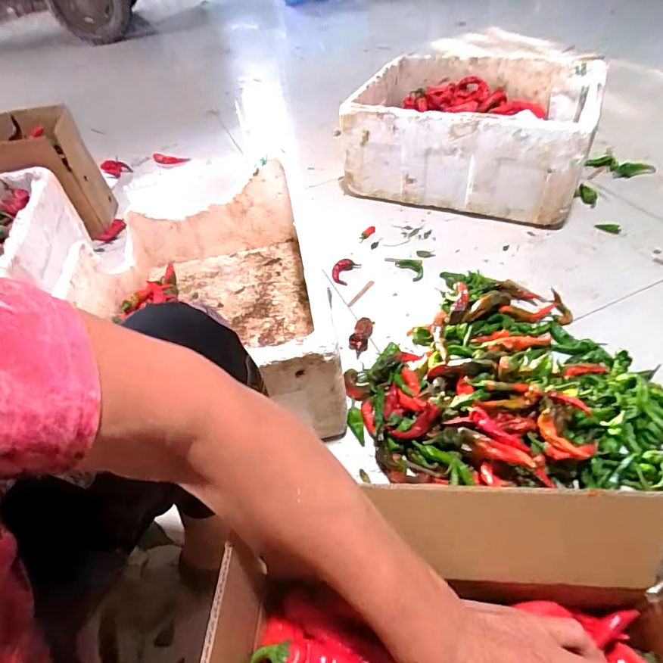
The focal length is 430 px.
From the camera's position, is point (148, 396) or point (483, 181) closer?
point (148, 396)

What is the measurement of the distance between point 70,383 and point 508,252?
41.43 inches

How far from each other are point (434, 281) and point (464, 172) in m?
0.322

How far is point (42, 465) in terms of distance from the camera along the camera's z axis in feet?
0.646

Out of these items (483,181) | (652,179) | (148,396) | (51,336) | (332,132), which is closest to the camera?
(51,336)

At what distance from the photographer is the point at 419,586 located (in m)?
0.272

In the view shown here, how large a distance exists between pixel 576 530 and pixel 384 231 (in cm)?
93.1

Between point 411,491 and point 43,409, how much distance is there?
23.2 cm

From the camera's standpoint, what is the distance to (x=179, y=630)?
1.947ft

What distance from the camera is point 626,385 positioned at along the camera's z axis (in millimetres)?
747

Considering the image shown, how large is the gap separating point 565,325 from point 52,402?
3.036 ft

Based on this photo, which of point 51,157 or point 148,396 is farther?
point 51,157

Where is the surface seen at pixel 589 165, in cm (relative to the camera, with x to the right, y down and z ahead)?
(79.9, -51.5, 133.7)

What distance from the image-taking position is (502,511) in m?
0.304

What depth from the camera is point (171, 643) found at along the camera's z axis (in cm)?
58.8

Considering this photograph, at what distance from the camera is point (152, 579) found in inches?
25.22

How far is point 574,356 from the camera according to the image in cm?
81.8

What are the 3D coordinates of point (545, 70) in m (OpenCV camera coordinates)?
(0.658, -0.804, 1.325)

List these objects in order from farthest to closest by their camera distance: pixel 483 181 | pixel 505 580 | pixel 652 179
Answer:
1. pixel 652 179
2. pixel 483 181
3. pixel 505 580

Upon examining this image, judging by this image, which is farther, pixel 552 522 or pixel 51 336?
pixel 552 522

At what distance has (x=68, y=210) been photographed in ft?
3.614

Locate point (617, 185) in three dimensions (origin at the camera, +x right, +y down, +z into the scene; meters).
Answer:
(0.825, -0.423, 1.244)

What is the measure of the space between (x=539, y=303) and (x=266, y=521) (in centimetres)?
85.0
